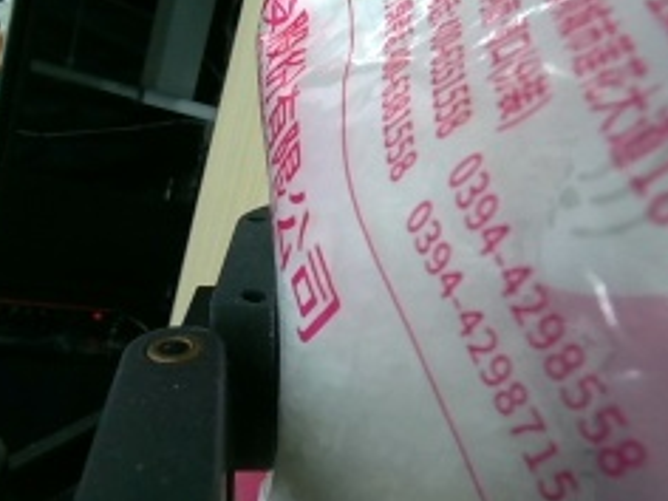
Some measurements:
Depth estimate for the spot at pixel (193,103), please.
159.5 cm
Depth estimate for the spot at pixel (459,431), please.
6.4 cm
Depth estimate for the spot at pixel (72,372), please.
142.1 cm
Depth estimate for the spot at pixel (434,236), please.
6.8 cm
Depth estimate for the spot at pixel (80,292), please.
162.8 cm
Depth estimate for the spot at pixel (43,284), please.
155.9 cm
